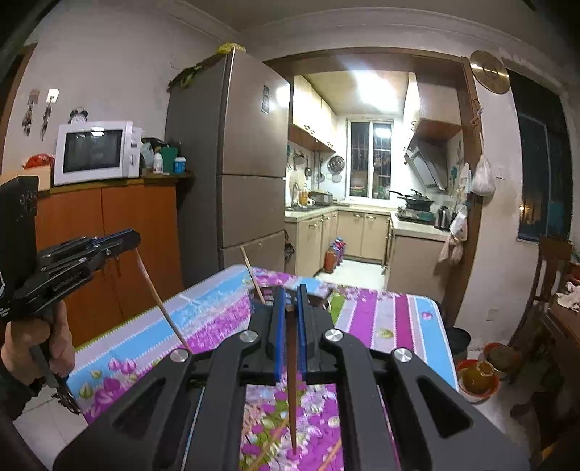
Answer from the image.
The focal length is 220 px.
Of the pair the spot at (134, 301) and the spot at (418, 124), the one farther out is the spot at (418, 124).
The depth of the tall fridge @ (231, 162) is 971 millimeters.
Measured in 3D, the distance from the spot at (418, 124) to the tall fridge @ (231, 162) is 1493 millimeters.
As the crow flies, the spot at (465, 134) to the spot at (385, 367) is 1782 millimeters.
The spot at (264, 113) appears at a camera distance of 1089 millimeters.
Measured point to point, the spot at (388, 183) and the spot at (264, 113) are 2814 millimeters apart.
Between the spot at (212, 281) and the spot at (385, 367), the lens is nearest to the spot at (385, 367).
